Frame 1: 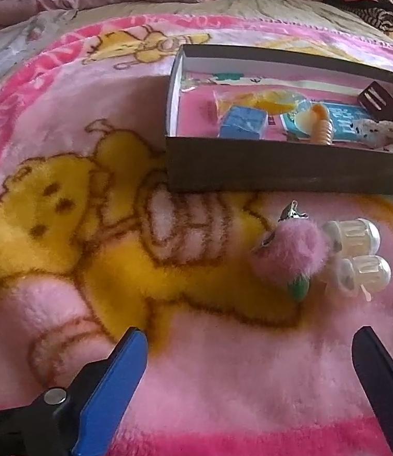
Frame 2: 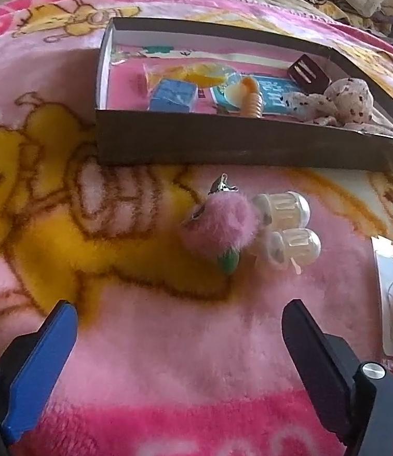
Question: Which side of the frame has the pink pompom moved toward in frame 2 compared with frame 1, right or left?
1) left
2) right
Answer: 1)

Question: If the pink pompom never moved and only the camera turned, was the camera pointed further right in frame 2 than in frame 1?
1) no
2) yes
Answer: 2)

